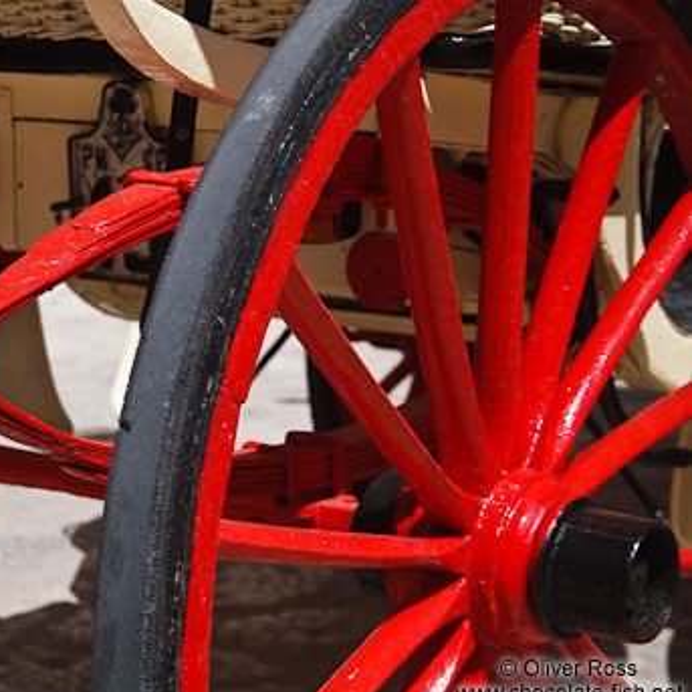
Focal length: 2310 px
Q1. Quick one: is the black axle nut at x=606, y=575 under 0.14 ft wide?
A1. no

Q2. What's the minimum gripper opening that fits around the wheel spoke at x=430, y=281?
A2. 0.1 ft

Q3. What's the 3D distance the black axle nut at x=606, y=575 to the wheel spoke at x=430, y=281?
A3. 0.9 ft

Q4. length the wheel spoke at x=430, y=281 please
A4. 1.1 ft

